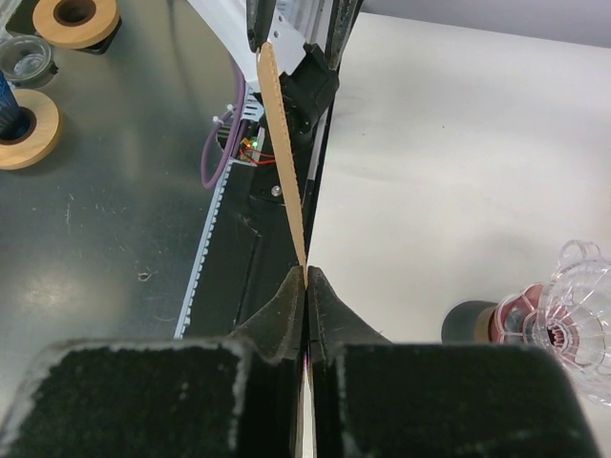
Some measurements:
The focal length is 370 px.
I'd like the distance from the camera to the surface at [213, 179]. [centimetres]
50.7 centimeters
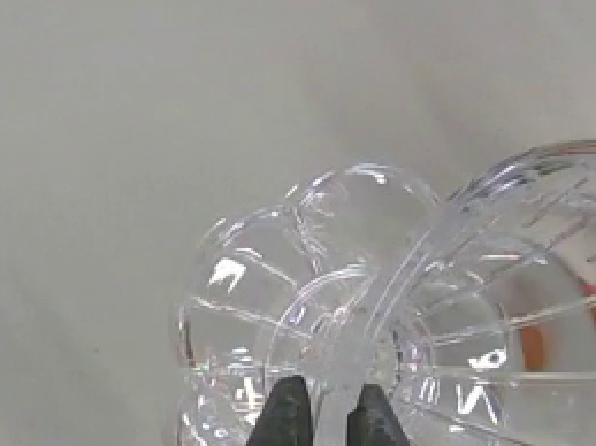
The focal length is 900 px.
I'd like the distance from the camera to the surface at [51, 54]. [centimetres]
43.6 centimeters
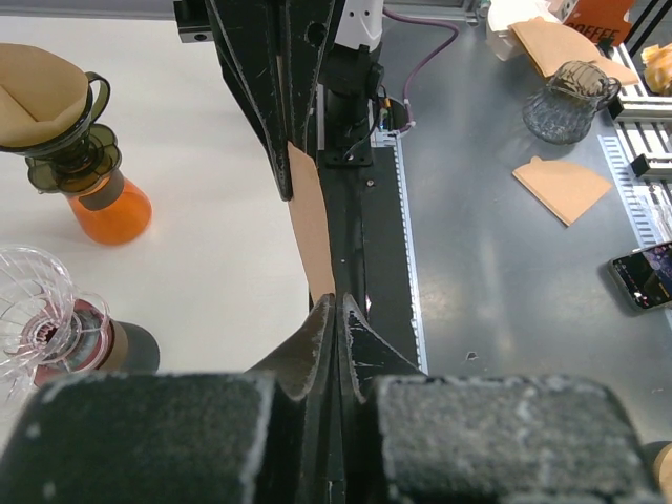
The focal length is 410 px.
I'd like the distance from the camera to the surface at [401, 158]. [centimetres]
62.6 centimeters
